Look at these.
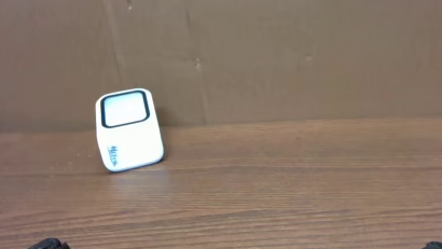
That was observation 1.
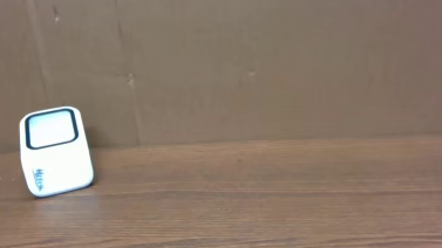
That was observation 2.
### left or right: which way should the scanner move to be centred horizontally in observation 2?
right

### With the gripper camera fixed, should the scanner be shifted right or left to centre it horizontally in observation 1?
right

